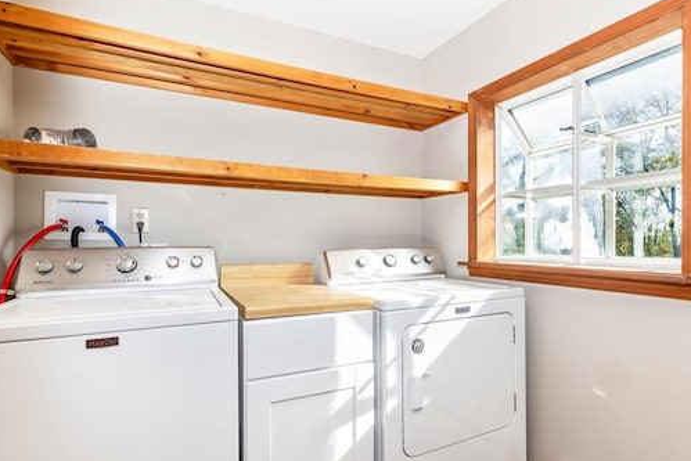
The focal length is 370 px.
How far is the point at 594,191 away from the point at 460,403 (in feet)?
3.77

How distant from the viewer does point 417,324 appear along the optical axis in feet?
4.91

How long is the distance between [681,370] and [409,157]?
185 centimetres

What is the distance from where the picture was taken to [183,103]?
202 cm

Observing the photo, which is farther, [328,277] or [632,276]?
[328,277]

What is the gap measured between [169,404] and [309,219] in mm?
1321

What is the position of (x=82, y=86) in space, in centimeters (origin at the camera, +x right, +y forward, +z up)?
(-125, 183, 68)

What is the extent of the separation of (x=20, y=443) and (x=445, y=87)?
8.42 feet

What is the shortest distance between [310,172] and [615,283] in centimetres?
136

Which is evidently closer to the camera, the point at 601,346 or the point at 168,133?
the point at 601,346

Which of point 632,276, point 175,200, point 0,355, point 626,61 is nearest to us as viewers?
point 0,355

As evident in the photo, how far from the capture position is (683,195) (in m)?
1.28

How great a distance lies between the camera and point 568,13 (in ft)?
5.64

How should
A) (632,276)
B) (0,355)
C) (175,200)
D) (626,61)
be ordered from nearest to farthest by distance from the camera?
(0,355), (632,276), (626,61), (175,200)

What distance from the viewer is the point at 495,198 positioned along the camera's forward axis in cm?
219

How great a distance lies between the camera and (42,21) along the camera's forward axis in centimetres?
133

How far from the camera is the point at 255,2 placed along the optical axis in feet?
6.85

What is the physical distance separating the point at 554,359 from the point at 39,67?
2.70 m

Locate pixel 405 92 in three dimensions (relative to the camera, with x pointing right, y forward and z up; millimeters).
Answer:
(311, 1993, 712)

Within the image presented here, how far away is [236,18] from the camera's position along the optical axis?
2.17 m

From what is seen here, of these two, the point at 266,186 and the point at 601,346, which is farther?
the point at 266,186

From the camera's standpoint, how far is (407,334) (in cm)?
147

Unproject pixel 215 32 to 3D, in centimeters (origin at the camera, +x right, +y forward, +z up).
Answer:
(-71, 211, 107)
